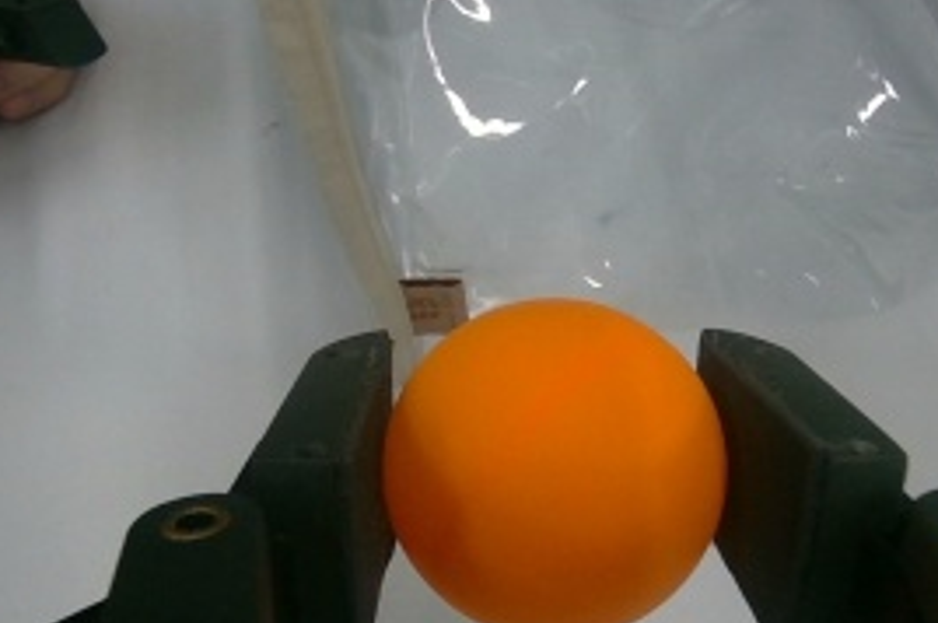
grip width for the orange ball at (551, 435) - 1.6 in.
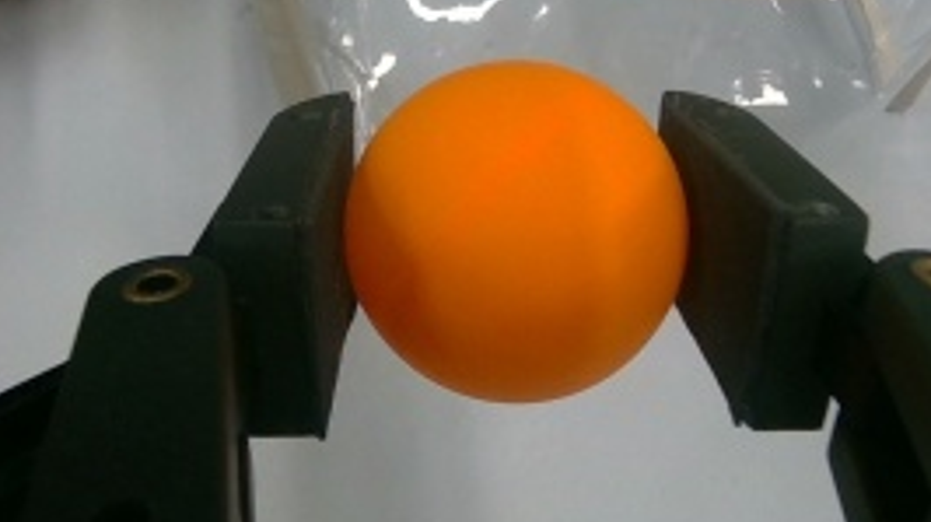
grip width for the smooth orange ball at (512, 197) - 1.7 in.
